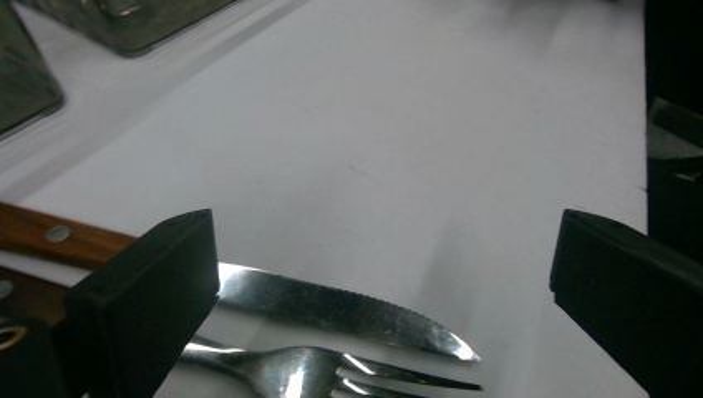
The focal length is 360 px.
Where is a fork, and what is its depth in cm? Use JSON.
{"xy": [294, 372], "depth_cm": 11.2}
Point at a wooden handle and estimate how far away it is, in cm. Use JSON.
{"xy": [40, 236], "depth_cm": 11.7}
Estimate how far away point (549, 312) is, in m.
0.14
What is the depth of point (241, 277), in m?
0.13
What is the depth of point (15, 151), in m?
0.14
